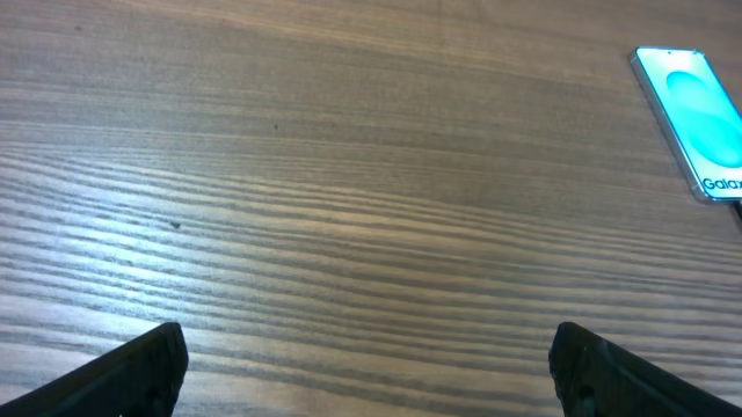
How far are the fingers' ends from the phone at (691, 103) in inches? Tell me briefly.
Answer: The Euclidean distance from the gripper fingertips to the phone at (691, 103) is 13.7 inches.
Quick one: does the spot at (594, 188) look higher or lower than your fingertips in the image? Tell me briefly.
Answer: In the image, the spot at (594, 188) appears higher than the fingertips.
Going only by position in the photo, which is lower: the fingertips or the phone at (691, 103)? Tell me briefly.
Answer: In the photo, the fingertips appear lower than the phone at (691, 103).
